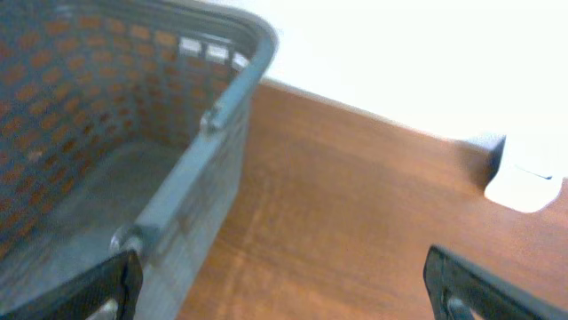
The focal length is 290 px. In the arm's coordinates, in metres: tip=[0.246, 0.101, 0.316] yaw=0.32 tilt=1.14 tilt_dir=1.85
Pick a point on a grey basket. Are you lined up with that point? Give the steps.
Grey basket: at (130, 75)
Going straight down, the gripper lands: below the image
Gap right in the image: about -0.214 m
Gap up in the image: about 0.325 m
Image right, in the arm's axes = (cos(yaw), sin(yaw)) = (cos(0.32), sin(0.32)) = (0.949, 0.315)
Image up, in the arm's axes = (-sin(yaw), cos(yaw)) = (-0.315, 0.949)
Move = gap right * image right + gap up * image up = -0.214 * (0.949, 0.315) + 0.325 * (-0.315, 0.949) = (-0.305, 0.241) m
New position = tip + move = (0.246, 0.101) + (-0.305, 0.241) = (-0.059, 0.342) m
Length of the move = sqrt((-0.305)^2 + 0.241^2) = 0.389 m
Lined up (within 0.02 m)? 0.389 >= 0.02, so no
